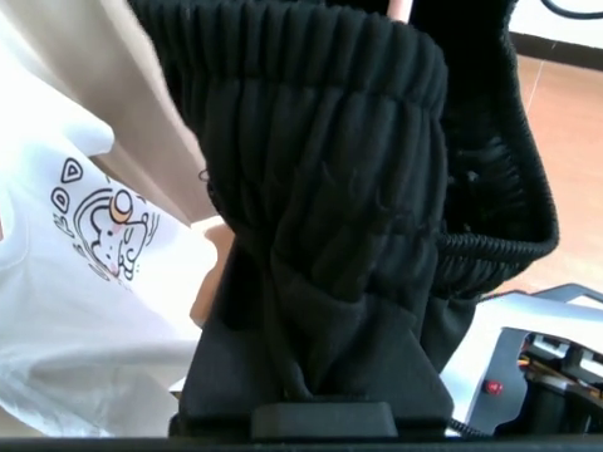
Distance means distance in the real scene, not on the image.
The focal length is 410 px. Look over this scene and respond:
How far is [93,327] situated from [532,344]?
102.6 centimetres

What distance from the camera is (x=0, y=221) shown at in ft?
1.058

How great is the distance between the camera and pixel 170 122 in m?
0.871

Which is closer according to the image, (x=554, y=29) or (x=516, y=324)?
(x=516, y=324)

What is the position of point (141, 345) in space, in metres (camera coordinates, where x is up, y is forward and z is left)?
(-0.116, 0.382, 0.155)

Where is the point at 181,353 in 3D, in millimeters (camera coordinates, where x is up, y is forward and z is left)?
(-139, 436, 131)

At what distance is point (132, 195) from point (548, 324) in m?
0.917

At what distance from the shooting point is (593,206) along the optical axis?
1322 mm

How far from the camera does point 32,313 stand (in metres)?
0.292

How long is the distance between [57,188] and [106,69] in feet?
1.070

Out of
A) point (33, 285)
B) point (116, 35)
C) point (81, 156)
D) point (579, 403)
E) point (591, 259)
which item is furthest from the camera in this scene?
point (591, 259)

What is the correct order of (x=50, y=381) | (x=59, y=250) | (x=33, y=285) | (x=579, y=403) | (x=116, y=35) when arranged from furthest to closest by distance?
(x=579, y=403) > (x=116, y=35) > (x=59, y=250) > (x=33, y=285) > (x=50, y=381)

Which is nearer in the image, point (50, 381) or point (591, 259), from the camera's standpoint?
point (50, 381)

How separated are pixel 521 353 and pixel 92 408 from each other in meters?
0.992

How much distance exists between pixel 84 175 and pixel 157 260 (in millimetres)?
274

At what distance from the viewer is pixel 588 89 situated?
4.868 ft

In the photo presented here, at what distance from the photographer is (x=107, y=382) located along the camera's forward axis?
13.09 inches

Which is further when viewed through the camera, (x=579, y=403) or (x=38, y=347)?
(x=579, y=403)

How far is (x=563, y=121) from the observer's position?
4.744ft

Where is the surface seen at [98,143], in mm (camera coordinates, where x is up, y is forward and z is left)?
(134, 633, 328)

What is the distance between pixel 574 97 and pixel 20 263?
169.8 cm

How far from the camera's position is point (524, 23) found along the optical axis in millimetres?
1460

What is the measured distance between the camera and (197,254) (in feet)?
3.009
